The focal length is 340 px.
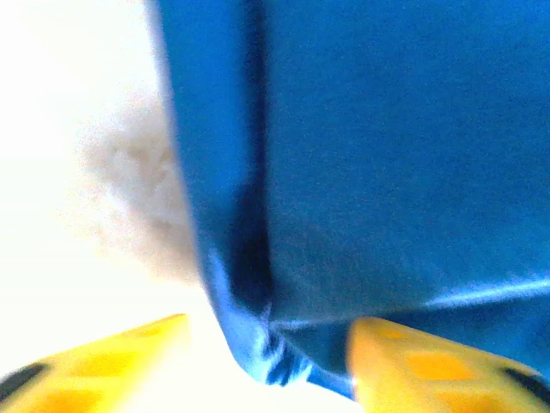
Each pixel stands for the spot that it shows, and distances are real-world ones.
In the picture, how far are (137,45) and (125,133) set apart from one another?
48 mm

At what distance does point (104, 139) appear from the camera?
158 millimetres

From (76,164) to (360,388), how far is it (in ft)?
0.47

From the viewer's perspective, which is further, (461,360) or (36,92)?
(36,92)

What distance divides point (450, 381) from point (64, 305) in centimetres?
14.6

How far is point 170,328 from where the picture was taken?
3.18 inches

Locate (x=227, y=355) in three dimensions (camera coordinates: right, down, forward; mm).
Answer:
(-22, 77, 178)

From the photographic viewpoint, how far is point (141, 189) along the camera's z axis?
0.17 metres

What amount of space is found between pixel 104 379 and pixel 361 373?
59mm

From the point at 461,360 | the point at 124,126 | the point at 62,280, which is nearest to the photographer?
the point at 461,360

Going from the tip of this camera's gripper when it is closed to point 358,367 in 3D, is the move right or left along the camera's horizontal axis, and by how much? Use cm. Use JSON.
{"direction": "right", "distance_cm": 2.2}

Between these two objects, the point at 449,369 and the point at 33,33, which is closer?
the point at 449,369

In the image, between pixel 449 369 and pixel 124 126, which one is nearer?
pixel 449 369

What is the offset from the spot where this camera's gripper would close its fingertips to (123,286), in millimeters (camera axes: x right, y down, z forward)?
(-68, 1, 62)

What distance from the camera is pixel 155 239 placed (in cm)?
16.6

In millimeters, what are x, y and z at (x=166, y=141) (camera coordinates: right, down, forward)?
(-53, -35, 174)

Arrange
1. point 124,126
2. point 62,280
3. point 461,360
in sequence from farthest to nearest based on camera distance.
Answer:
point 124,126, point 62,280, point 461,360

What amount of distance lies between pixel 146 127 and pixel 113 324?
0.10 m

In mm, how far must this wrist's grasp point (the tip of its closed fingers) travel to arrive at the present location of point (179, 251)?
91

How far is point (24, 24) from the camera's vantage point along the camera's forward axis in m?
0.15

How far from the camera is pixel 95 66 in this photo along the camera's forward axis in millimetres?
160

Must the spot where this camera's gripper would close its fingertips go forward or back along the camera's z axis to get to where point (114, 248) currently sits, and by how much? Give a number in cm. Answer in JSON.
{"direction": "forward", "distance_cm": 6.2}

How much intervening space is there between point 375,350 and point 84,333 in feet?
0.42

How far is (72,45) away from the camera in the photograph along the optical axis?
0.510 feet

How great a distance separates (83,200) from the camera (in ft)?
0.49

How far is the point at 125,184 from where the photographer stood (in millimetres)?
161

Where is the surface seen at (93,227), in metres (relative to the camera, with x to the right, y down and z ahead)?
(-0.079, 0.008, 0.152)
